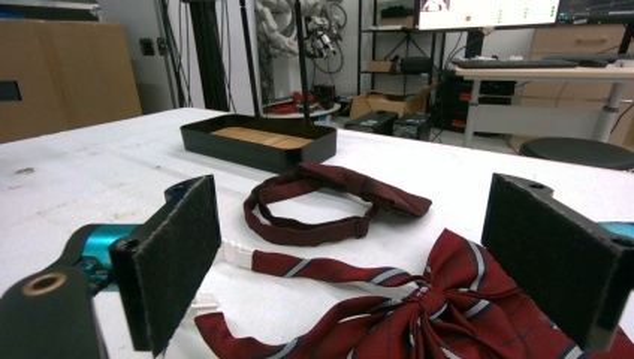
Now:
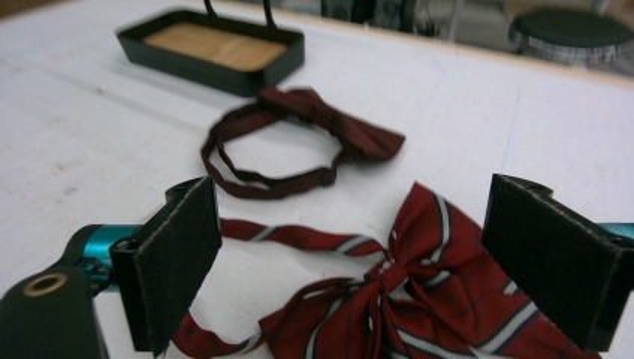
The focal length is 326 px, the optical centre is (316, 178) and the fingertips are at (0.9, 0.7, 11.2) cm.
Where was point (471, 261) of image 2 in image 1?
[512, 295]
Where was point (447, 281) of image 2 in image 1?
[488, 310]
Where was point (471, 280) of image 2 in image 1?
[516, 315]
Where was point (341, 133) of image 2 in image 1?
[372, 192]
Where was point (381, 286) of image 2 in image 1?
[420, 308]
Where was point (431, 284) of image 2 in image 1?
[472, 312]
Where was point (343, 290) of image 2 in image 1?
[380, 314]
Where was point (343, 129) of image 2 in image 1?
[373, 188]
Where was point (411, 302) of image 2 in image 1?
[454, 327]
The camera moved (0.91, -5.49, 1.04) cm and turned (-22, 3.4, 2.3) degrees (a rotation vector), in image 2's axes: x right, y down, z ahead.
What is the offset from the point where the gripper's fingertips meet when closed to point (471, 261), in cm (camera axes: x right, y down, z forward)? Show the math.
Match in image 1: (512, 295)
Lens distortion: small
Corrected for the turn = (512, 295) rotated by (22, -3.4, -2.3) degrees = (479, 157)
Shift in y = 157 − 261 = -104 px
Pixels from centre = 157 − 178 = -21 px
Depth = (focal length × move down − pixels from centre × move ahead) / shift = (326 × (-5.49) − (-21) × 1.04) / (-104) = (-1789.74 − (-21.84)) / (-104) = -1767.9 / (-104) = 17.0 cm
Right of the camera = (x − centre x) × depth / focal length = (471 − 316) × 17.0 / 326 = 8.1 cm
Down from the camera = (y − centre y) × depth / focal length = (261 − 178) × 17.0 / 326 = 4.3 cm
Offset = (right, down, depth) − fingertips = (8.1, 4.3, 17.0) − (0.9, 0.7, 11.2) = (7.2, 3.6, 5.8) cm
Between the fingers? no
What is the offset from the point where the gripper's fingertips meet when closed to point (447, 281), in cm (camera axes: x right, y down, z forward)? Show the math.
Match in image 1: (488, 310)
Lens distortion: small
Corrected for the turn = (488, 310) rotated by (22, -3.4, -2.3) degrees = (455, 171)
Shift in y = 171 − 281 = -110 px
Pixels from centre = 171 − 178 = -7 px
Depth = (focal length × move down − pixels from centre × move ahead) / shift = (326 × (-5.49) − (-7) × 1.04) / (-110) = (-1789.74 − (-7.28)) / (-110) = -1782.46 / (-110) = 16.2 cm
Right of the camera = (x − centre x) × depth / focal length = (447 − 316) × 16.2 / 326 = 6.5 cm
Down from the camera = (y − centre y) × depth / focal length = (281 − 178) × 16.2 / 326 = 5.1 cm
Offset = (right, down, depth) − fingertips = (6.5, 5.1, 16.2) − (0.9, 0.7, 11.2) = (5.6, 4.4, 5.0) cm
Between the fingers? no
